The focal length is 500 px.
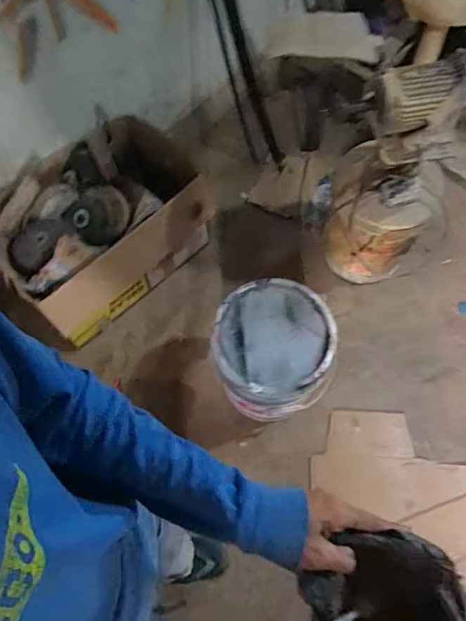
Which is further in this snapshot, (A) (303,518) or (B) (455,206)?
(B) (455,206)

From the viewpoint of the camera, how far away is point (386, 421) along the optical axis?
150.0 cm

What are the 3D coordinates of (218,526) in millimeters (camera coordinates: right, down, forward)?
(-12, 181, 418)

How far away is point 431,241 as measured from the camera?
5.595 feet

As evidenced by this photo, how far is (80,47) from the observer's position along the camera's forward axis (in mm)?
1303

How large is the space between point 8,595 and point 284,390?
96.1cm

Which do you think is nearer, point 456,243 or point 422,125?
point 422,125

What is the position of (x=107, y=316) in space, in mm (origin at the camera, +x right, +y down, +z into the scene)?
(-411, 19, 1634)

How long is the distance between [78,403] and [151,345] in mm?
1227

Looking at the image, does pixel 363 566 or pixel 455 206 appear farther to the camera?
pixel 455 206

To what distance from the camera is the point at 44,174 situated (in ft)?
4.86

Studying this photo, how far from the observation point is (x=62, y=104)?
1.39 meters

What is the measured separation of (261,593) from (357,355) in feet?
2.40

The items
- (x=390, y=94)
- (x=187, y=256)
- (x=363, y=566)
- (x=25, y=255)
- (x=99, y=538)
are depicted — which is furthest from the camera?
(x=187, y=256)

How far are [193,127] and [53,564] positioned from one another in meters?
1.63

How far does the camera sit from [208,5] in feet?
5.13

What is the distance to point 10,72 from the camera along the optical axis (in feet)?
4.10

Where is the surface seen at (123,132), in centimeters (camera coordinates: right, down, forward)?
(-32.9, -53.6, 150.4)

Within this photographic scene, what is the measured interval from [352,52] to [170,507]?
3.448 ft

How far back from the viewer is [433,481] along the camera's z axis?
4.713 ft

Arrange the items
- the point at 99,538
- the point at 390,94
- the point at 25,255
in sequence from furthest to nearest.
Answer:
the point at 25,255 → the point at 390,94 → the point at 99,538

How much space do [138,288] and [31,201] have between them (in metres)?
0.42

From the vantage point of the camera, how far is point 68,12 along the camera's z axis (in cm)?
121.0
